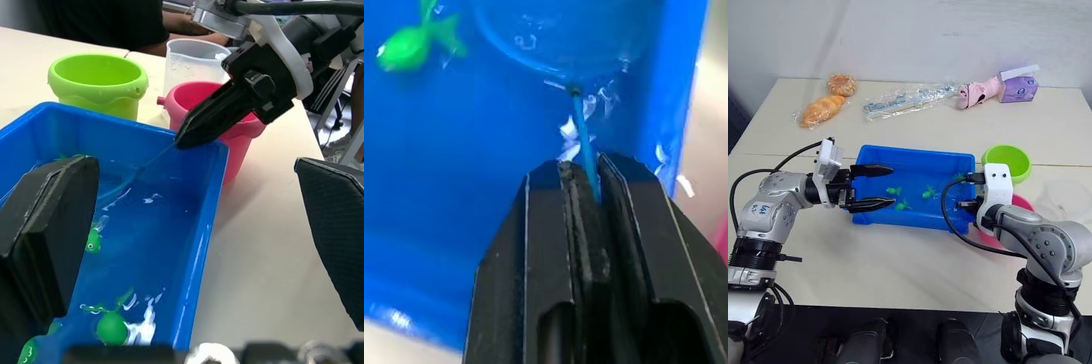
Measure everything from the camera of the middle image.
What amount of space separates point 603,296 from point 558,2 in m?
0.14

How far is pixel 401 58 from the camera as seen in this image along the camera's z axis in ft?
0.55

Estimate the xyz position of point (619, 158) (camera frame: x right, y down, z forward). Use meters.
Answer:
(0.014, -0.005, 0.084)

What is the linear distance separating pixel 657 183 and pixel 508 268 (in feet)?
0.10

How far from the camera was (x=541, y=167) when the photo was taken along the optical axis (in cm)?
8.3

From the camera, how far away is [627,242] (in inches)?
2.58

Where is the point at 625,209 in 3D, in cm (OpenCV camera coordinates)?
(1.3, 0.4, 6.9)

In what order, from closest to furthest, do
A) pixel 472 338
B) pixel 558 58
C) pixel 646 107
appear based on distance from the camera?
pixel 472 338 → pixel 646 107 → pixel 558 58

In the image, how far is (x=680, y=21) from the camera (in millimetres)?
109

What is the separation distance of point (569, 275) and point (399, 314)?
5.1 cm

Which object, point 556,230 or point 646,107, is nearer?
point 556,230

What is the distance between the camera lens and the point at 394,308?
0.09 metres

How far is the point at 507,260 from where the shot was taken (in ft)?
0.21

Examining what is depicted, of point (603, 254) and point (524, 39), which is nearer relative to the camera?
point (603, 254)

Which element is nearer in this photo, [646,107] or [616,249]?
[616,249]

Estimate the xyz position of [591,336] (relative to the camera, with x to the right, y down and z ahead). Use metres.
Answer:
(0.007, 0.023, 0.064)

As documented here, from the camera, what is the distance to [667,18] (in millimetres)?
109

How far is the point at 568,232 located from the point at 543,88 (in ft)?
0.34

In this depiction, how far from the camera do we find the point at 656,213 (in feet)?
0.22

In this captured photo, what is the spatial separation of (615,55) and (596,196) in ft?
0.32

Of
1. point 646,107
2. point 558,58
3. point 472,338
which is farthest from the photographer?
point 558,58

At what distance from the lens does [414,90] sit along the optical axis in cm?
17.2
